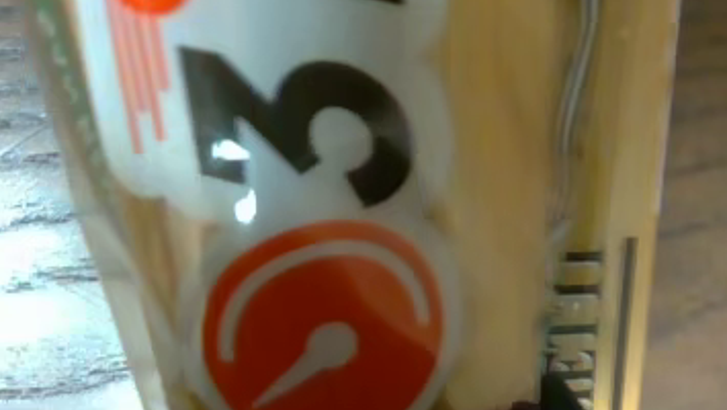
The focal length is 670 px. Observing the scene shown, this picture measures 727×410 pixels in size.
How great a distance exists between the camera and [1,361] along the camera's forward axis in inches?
3.98

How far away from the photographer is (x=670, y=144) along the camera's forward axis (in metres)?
0.102

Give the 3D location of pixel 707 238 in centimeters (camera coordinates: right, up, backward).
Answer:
(5.8, -0.6, -10.9)

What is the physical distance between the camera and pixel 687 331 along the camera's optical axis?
11.5 cm

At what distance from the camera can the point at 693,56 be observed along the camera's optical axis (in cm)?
9.7

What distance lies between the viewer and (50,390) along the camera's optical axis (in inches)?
4.08

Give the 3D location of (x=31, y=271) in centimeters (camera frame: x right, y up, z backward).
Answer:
(-4.7, -0.9, -9.7)

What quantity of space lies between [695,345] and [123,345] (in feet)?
0.317

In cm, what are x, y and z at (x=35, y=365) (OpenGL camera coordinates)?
(-4.8, -2.4, -10.2)

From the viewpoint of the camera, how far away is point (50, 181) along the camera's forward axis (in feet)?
0.304

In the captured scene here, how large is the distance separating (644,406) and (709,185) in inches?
1.69

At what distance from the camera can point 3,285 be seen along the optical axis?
97 mm

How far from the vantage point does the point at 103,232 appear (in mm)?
96

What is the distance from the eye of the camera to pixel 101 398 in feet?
0.345
